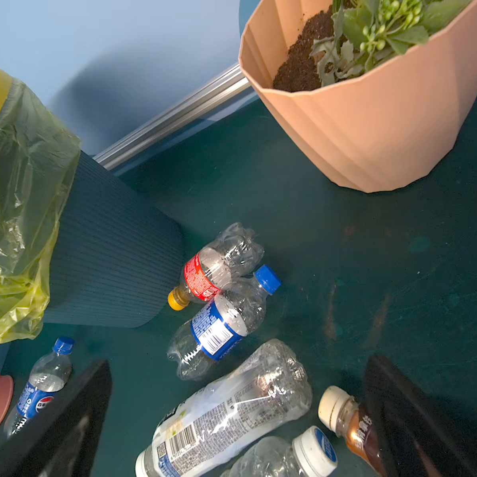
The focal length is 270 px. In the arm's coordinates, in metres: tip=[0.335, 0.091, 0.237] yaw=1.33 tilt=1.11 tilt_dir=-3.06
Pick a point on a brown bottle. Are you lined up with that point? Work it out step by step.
Brown bottle: at (344, 416)
Where the gripper would land if lowered straight down: (354, 383)
Offset right in the image ≈ -0.007 m
Offset up in the image ≈ -0.022 m
Image right, in the arm's axes = (cos(yaw), sin(yaw)) = (cos(1.33), sin(1.33)) = (0.238, 0.971)
Image up, in the arm's axes = (-sin(yaw), cos(yaw)) = (-0.971, 0.238)
Move = offset right × image right + offset up × image up = -0.007 × (0.238, 0.971) + (-0.022) × (-0.971, 0.238) = (0.020, -0.012) m
Target = tip + move = (0.335, 0.091) + (0.020, -0.012) = (0.355, 0.079) m
Length of the move = √(0.020² + (-0.012)²) = 0.023 m
Lined up (within 0.02 m)? 0.023 ≥ 0.02, so no
